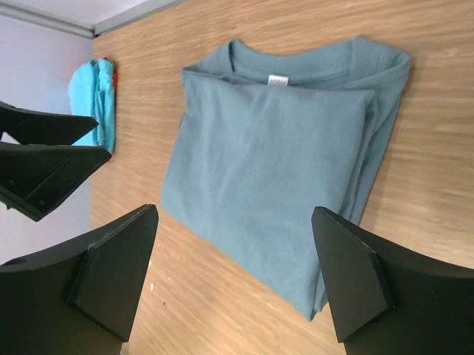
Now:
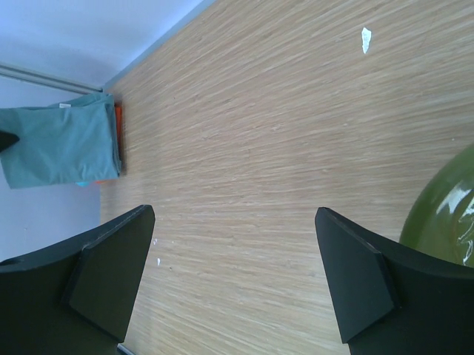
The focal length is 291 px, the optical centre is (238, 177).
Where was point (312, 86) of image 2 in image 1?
[411, 215]
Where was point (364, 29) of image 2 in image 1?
out of view
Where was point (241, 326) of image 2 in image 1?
out of view
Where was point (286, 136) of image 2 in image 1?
hidden
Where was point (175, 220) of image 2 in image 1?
[174, 258]
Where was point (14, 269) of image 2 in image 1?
on the gripper
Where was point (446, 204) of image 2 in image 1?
out of view
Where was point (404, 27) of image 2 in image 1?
out of view
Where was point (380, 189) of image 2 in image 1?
out of view
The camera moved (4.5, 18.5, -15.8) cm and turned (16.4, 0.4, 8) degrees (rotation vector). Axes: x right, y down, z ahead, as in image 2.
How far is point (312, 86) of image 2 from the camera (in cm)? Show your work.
In image 1: (411, 215)
Lens distortion: small
With the camera's turn undone = (411, 215) rotated by (-16.4, -0.4, -8) degrees = (430, 278)
Parallax in y = 278 - 86 = 192 px
Pixels from centre = 278 - 177 = 101 px
Depth = (focal length * move down - pixels from centre * move ahead) / parallax = (291 * 18.5 - 101 * (-15.8)) / 192 = (5383.5 - (-1595.8)) / 192 = 6979.3 / 192 = 36.4 cm
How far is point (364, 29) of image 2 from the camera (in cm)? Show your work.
In image 1: out of view, so can't triangulate
Estimated depth ~ 31.9 cm
